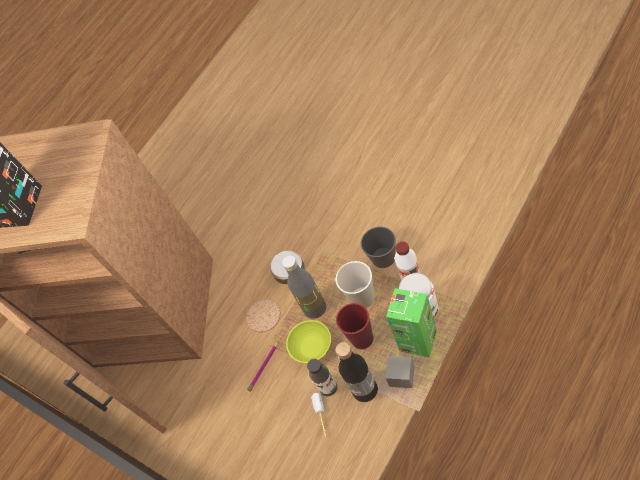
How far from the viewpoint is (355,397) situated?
1651 mm

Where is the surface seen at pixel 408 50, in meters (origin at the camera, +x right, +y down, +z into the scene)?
(0.265, -0.568, 2.202)

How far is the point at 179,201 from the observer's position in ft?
6.924

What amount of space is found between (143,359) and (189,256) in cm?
28.6

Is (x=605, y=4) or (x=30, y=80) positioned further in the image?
(x=30, y=80)

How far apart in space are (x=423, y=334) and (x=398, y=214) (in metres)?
0.420

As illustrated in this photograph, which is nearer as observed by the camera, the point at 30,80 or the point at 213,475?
the point at 213,475

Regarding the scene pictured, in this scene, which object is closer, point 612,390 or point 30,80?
point 612,390

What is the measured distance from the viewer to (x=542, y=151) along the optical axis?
1.894 m

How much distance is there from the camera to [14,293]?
5.225ft

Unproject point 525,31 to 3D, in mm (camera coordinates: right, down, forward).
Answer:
(595, -604, 2126)

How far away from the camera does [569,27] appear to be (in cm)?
209.3

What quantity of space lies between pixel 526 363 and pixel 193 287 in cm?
127.6

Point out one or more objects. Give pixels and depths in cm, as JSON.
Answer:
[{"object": "bottle", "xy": [304, 289], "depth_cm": 168.4}, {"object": "cup", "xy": [356, 281], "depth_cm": 179.0}]

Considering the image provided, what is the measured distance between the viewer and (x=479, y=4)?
2230 mm

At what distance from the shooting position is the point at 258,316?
1.839 metres

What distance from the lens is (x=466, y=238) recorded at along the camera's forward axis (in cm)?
181.5

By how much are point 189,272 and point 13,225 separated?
49.3cm
